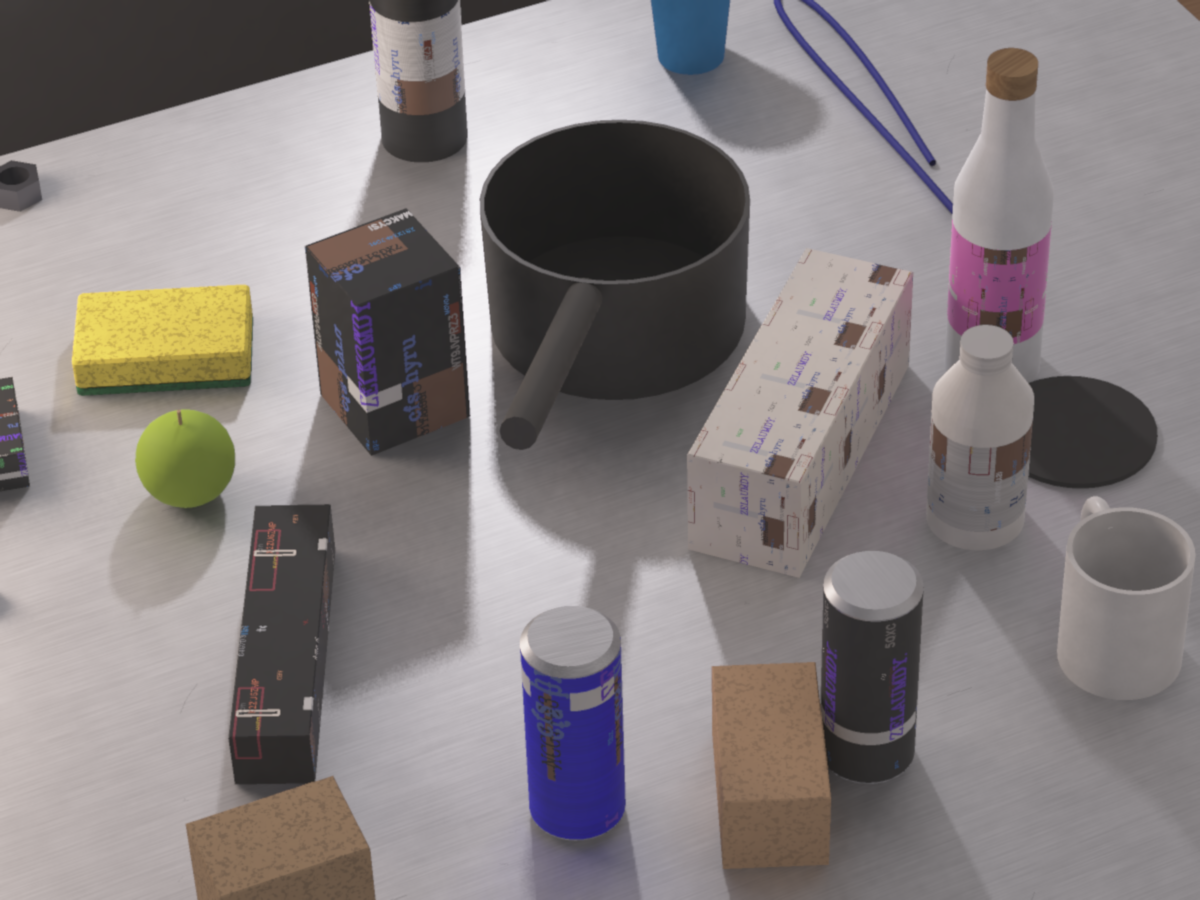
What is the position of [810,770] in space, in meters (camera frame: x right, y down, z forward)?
(0.112, 0.171, 1.783)

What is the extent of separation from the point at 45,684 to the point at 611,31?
72.5cm

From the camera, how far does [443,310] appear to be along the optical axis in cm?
202.2

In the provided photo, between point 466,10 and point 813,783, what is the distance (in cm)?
100.3

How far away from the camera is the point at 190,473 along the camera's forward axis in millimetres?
1995

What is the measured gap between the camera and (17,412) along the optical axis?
6.758 feet

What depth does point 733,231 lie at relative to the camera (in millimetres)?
2147

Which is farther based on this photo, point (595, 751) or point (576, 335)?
point (576, 335)

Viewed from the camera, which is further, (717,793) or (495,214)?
(495,214)

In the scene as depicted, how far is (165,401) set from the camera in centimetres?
210.6

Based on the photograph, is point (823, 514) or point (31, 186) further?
point (31, 186)

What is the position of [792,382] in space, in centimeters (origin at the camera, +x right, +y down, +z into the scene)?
(11.4, -4.0, 198.7)

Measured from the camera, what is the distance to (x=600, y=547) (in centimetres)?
199.6

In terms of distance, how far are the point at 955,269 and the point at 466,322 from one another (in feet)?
1.063

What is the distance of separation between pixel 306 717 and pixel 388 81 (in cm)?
57.0

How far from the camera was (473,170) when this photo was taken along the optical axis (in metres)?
2.280

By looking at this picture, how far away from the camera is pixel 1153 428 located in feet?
6.750
